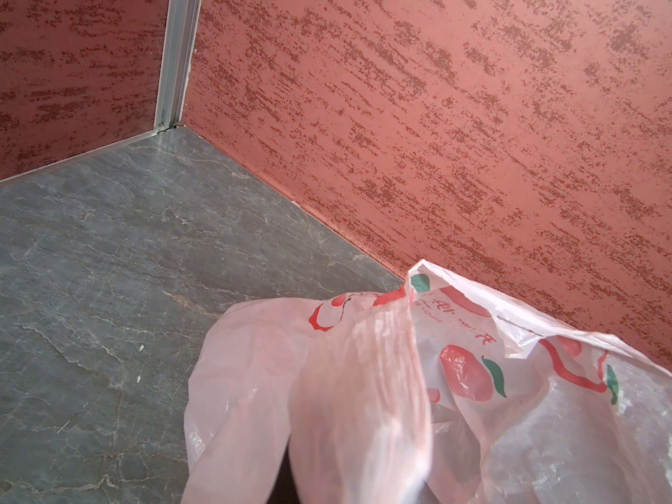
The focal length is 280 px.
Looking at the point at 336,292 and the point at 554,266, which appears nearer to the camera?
the point at 336,292

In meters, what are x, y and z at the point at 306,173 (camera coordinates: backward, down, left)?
(-0.562, -0.147, 0.061)

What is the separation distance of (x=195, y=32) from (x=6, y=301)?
467 mm

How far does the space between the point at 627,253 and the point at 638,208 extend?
0.076 meters

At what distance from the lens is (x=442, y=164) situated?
0.492m

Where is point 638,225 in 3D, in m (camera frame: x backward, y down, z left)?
(-0.474, -0.039, -0.464)

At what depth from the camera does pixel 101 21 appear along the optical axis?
35.3 centimetres

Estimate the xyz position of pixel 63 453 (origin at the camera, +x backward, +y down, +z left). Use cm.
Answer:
(-20.4, 14.5, 21.1)

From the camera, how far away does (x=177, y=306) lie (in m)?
0.319

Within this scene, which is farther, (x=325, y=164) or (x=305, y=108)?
(x=325, y=164)

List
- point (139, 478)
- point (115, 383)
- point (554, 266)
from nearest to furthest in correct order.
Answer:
point (139, 478) < point (115, 383) < point (554, 266)

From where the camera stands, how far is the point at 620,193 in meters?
0.457

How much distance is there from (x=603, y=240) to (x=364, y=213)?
1.281 feet

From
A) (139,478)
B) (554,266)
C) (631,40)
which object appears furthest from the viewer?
(554,266)

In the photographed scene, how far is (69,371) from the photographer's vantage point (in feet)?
0.767

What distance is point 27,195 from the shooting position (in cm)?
30.2

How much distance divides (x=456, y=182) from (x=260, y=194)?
0.351 meters

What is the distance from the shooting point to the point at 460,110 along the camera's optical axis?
445 millimetres

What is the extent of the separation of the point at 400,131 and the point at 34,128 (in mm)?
524

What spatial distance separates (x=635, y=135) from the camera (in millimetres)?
416

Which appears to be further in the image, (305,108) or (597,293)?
(597,293)

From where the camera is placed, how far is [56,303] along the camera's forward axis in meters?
0.257

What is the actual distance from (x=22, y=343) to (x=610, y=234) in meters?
0.765
